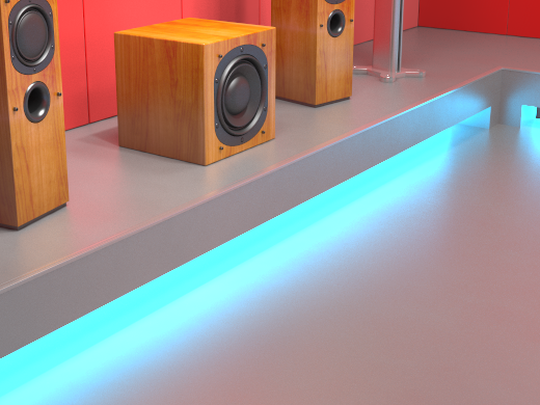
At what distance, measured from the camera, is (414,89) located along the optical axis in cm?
361

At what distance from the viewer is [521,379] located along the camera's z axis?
6.81 feet

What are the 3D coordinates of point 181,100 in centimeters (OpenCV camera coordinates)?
(-26, -30, 266)

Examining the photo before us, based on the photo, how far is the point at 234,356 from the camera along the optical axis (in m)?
2.15

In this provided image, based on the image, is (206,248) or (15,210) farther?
(206,248)

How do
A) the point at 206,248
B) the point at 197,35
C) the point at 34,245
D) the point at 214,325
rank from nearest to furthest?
1. the point at 34,245
2. the point at 214,325
3. the point at 206,248
4. the point at 197,35

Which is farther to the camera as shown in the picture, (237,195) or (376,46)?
(376,46)

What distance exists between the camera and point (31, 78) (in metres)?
2.14

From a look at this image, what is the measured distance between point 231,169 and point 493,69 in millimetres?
1762

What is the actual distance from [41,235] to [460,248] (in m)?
1.25

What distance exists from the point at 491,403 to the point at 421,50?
2.67 metres

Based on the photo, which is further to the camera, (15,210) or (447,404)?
(15,210)

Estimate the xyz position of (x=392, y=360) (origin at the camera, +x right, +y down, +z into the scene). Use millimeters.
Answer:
(277, 360, 2141)

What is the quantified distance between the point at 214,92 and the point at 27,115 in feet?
2.13

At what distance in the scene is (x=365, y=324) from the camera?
7.57 ft

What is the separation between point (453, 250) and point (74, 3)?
1.42 metres

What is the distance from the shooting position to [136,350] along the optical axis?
2169 millimetres

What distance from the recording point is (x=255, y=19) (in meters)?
3.78

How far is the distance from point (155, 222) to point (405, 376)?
0.69 m

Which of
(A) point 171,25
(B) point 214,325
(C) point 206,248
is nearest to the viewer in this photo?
(B) point 214,325

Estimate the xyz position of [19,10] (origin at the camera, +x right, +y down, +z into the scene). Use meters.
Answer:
(-0.57, -0.44, 2.06)

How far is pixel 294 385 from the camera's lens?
6.68 ft

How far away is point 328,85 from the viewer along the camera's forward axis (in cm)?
334
